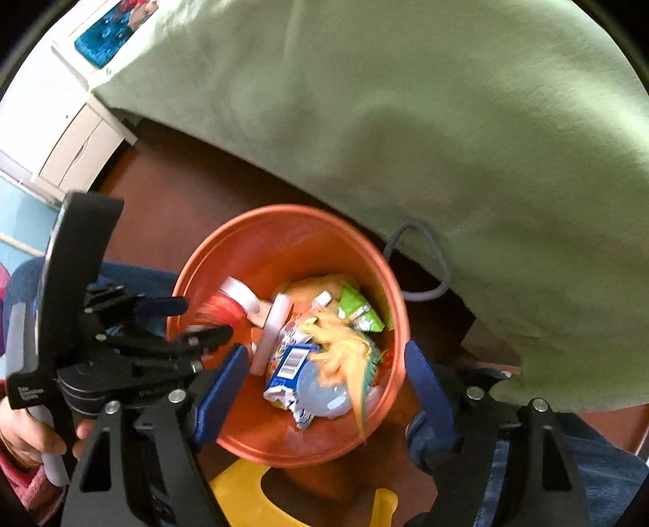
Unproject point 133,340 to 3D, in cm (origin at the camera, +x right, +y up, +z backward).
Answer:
(-11.6, -3.5, -11.3)

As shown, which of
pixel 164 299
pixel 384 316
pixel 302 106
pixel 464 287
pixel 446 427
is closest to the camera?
pixel 446 427

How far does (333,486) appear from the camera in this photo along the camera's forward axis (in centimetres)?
38.4

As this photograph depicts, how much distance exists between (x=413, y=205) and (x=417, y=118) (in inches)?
2.39

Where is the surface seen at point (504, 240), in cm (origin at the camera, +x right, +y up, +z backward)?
(8.2, 1.9, -9.2)

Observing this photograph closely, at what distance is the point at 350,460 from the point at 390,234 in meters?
0.441

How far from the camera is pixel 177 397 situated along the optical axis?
68 millimetres

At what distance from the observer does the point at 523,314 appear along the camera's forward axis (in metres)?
0.120

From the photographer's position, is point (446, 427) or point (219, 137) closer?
point (446, 427)

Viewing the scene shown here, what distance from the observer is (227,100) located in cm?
16.5

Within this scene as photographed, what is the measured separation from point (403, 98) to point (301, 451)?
0.266 m

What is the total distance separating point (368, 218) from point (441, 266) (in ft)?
0.228

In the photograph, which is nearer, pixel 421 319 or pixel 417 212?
pixel 417 212

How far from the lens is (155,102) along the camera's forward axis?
269 mm

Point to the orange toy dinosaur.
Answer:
(344, 356)

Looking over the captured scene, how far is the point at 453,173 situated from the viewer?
0.288 feet

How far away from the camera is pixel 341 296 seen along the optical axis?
12.01 inches

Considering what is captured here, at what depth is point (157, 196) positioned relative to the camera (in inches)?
29.88
